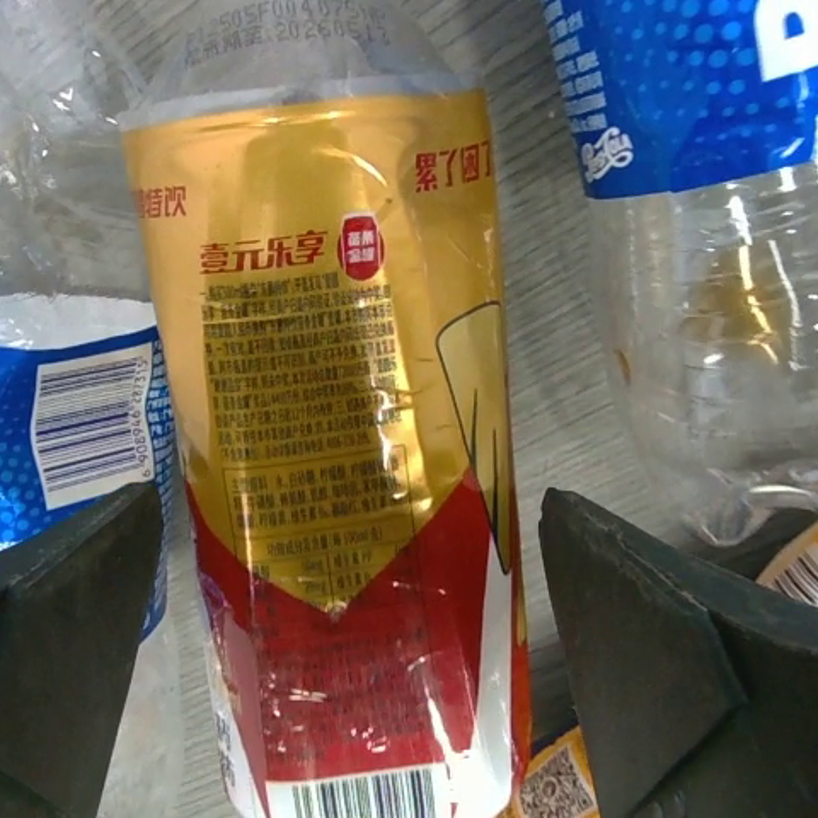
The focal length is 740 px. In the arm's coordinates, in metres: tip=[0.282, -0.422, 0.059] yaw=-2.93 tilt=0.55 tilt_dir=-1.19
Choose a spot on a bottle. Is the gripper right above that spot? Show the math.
Bottle: at (2, 345)
Going straight down, the gripper lands at: (345, 501)
Offset right in the picture ≈ -0.062 m
Offset up in the picture ≈ 0.033 m
Picture right, in the arm's axes = (cos(yaw), sin(yaw)) = (cos(-2.93), sin(-2.93)) = (-0.978, -0.210)
Picture up, in the arm's axes = (-sin(yaw), cos(yaw)) = (0.210, -0.978)
Move = offset right · picture right + offset up · picture up = -0.062 · (-0.978, -0.210) + 0.033 · (0.210, -0.978) = (0.068, -0.019) m
Goal = tip + move = (0.282, -0.422) + (0.068, -0.019) = (0.350, -0.441) m
Distance to move = √(0.068² + (-0.019)²) = 0.071 m
Lined up (within 0.02 m)? 0.071 ≥ 0.02, so no
